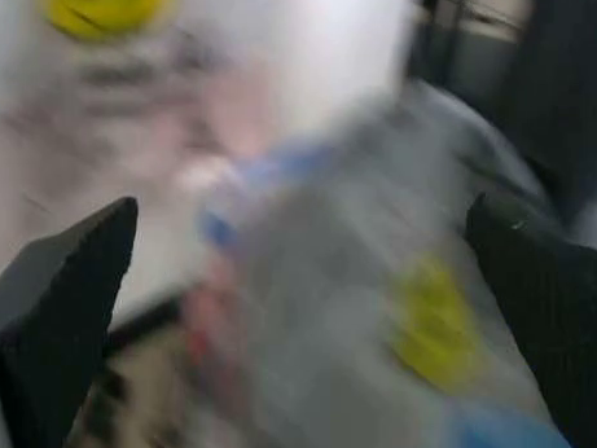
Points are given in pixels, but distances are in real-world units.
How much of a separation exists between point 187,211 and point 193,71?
16.0 cm

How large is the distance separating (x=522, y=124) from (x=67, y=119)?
68.4cm

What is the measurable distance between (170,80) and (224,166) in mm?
98

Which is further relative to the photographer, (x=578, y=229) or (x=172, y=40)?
(x=578, y=229)

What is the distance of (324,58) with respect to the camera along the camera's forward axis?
583mm

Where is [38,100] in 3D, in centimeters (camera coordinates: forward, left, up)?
(30.5, 19.9, 7.1)

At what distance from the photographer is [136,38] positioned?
35.4cm

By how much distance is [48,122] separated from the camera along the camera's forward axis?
0.318 m

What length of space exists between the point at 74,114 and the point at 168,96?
8.6 centimetres

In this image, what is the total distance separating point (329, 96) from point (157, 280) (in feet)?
1.035

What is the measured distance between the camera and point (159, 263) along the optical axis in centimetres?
52.7

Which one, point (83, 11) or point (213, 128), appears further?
point (213, 128)

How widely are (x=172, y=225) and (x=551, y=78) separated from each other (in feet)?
1.948

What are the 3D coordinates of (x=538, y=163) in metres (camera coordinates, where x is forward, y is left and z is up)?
(0.725, -0.395, 0.075)

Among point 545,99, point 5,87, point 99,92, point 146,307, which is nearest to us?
point 5,87

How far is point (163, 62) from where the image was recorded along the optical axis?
1.232 feet

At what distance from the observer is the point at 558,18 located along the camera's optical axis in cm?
64.9

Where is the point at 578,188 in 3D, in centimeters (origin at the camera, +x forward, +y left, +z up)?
(70.2, -44.3, 4.3)

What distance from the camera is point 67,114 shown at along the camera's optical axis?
0.337 meters

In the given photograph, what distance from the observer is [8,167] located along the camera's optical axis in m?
0.296

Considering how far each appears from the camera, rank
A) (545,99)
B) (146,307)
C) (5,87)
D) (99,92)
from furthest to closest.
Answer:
(545,99), (146,307), (99,92), (5,87)

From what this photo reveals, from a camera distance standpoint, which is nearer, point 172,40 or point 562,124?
point 172,40

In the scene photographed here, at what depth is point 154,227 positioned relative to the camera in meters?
0.494
